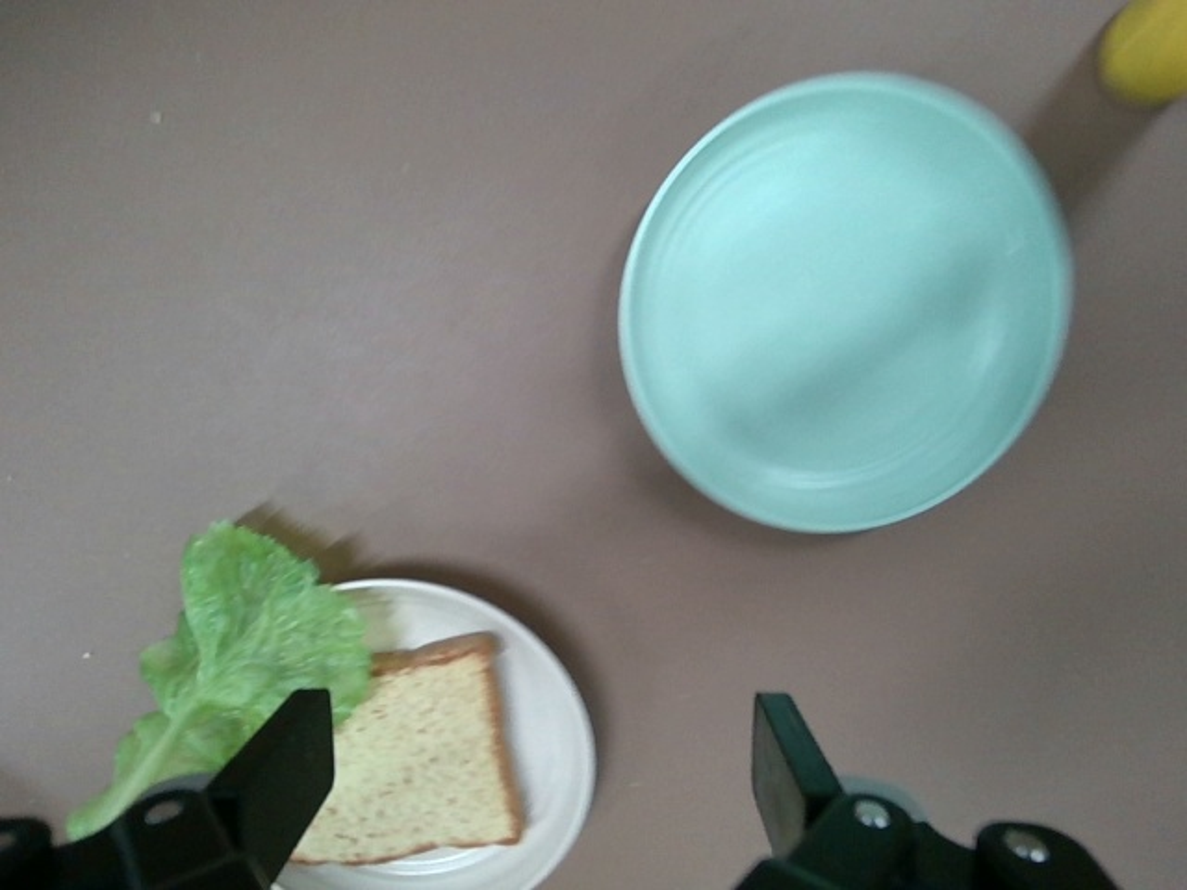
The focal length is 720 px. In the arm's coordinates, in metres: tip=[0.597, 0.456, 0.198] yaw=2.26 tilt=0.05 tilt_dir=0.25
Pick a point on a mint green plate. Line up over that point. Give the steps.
Mint green plate: pixel (846, 282)
Going straight down, the gripper lands at: (581, 503)
Offset right in the image ≈ 0.126 m
Offset up in the image ≈ 0.106 m
Image right, in the arm's axes = (cos(yaw), sin(yaw)) = (cos(2.26), sin(2.26)) = (-0.636, 0.772)
Image up, in the arm's axes = (-sin(yaw), cos(yaw)) = (-0.772, -0.636)
Move = offset right × image right + offset up × image up = 0.126 × (-0.636, 0.772) + 0.106 × (-0.772, -0.636) = (-0.162, 0.030) m
New position = tip + move = (0.597, 0.456) + (-0.162, 0.030) = (0.435, 0.486) m
Length of the move = √((-0.162)² + 0.030²) = 0.165 m
Lined up before moving (within 0.02 m)? 0.165 ≥ 0.02, so no
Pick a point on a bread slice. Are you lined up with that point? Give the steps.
Bread slice: pixel (421, 759)
Going straight down, the gripper lands at: (581, 503)
Offset right in the image ≈ -0.081 m
Offset up in the image ≈ -0.127 m
Image right, in the arm's axes = (cos(yaw), sin(yaw)) = (cos(2.26), sin(2.26)) = (-0.636, 0.772)
Image up, in the arm's axes = (-sin(yaw), cos(yaw)) = (-0.772, -0.636)
Move = offset right × image right + offset up × image up = -0.081 × (-0.636, 0.772) + (-0.127) × (-0.772, -0.636) = (0.150, 0.018) m
New position = tip + move = (0.597, 0.456) + (0.150, 0.018) = (0.747, 0.474) m
Length of the move = √(0.150² + 0.018²) = 0.151 m
Lined up (within 0.02 m)? 0.151 ≥ 0.02, so no
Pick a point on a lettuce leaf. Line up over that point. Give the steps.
Lettuce leaf: pixel (266, 631)
Going straight down, the gripper lands at: (581, 503)
Offset right in the image ≈ -0.146 m
Offset up in the image ≈ -0.051 m
Image right, in the arm's axes = (cos(yaw), sin(yaw)) = (cos(2.26), sin(2.26)) = (-0.636, 0.772)
Image up, in the arm's axes = (-sin(yaw), cos(yaw)) = (-0.772, -0.636)
Move = offset right × image right + offset up × image up = -0.146 × (-0.636, 0.772) + (-0.051) × (-0.772, -0.636) = (0.132, -0.080) m
New position = tip + move = (0.597, 0.456) + (0.132, -0.080) = (0.729, 0.376) m
Length of the move = √(0.132² + (-0.080)²) = 0.154 m
Lined up before moving (within 0.02 m)? 0.154 ≥ 0.02, so no
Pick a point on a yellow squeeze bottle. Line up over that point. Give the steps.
Yellow squeeze bottle: pixel (1143, 47)
Going straight down, the gripper lands at: (581, 503)
Offset right in the image ≈ 0.241 m
Offset up in the image ≈ 0.202 m
Image right, in the arm's axes = (cos(yaw), sin(yaw)) = (cos(2.26), sin(2.26)) = (-0.636, 0.772)
Image up, in the arm's axes = (-sin(yaw), cos(yaw)) = (-0.772, -0.636)
Move = offset right × image right + offset up × image up = 0.241 × (-0.636, 0.772) + 0.202 × (-0.772, -0.636) = (-0.309, 0.058) m
New position = tip + move = (0.597, 0.456) + (-0.309, 0.058) = (0.288, 0.514) m
Length of the move = √((-0.309)² + 0.058²) = 0.314 m
Lined up before moving (within 0.02 m)? 0.314 ≥ 0.02, so no
